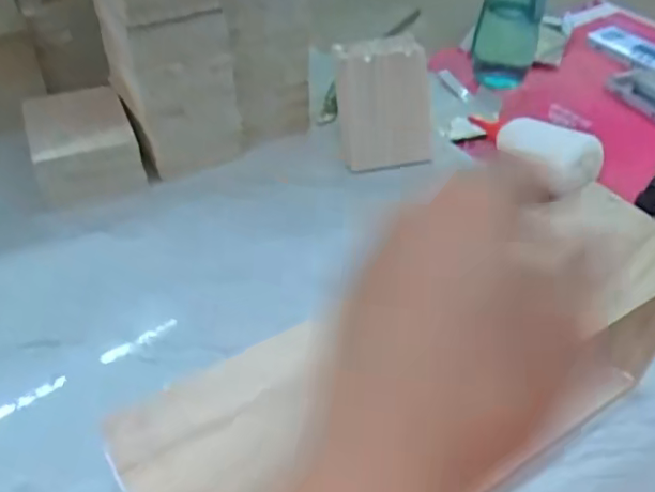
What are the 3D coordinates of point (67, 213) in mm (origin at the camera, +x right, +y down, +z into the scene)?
(-232, -29, 567)

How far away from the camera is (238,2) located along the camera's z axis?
1.827ft

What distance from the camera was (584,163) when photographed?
607 millimetres

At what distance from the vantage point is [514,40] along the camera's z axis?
887 millimetres

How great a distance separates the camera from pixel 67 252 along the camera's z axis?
1.781ft

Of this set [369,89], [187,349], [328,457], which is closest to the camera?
[328,457]

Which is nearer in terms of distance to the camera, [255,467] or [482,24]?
[255,467]

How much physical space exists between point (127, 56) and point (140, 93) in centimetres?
3.5

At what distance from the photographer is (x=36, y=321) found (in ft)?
1.64

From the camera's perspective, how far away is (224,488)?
0.26 m

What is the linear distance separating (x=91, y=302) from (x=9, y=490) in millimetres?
160

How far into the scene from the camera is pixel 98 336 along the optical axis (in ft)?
1.57

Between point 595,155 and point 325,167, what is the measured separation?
265 millimetres

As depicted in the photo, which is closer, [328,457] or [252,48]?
[328,457]

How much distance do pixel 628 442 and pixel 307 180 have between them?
371 millimetres

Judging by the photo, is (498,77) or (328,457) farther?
(498,77)

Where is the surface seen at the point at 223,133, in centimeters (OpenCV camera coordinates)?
(-10.2, -11.0, 61.8)

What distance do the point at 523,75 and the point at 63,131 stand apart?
57.4 centimetres

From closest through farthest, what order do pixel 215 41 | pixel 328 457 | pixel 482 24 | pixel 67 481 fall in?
pixel 328 457
pixel 67 481
pixel 215 41
pixel 482 24

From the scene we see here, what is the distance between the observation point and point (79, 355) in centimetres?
46.4

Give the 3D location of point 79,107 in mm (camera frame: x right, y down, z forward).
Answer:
(-231, -129, 590)

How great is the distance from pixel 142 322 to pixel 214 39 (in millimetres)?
258

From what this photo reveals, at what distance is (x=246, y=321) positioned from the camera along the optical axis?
49.9 cm
